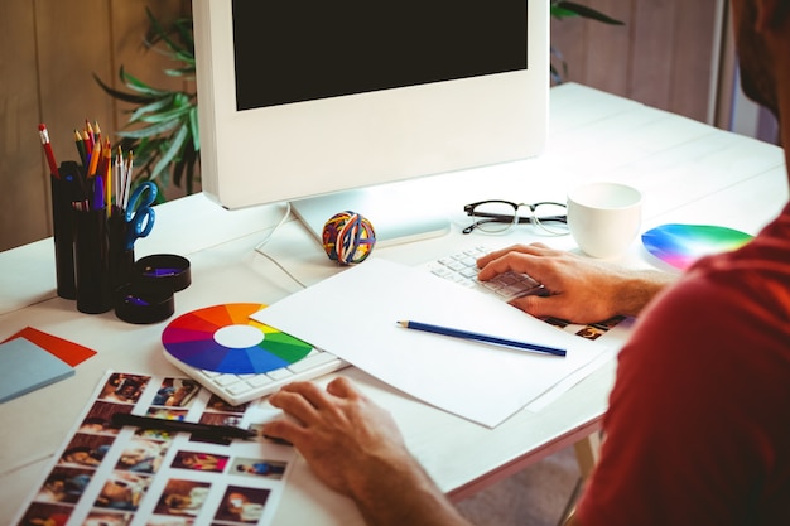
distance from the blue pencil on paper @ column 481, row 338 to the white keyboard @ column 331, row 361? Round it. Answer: 16 cm
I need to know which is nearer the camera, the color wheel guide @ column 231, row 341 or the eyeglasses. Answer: The color wheel guide
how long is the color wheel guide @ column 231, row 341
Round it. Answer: 15 cm
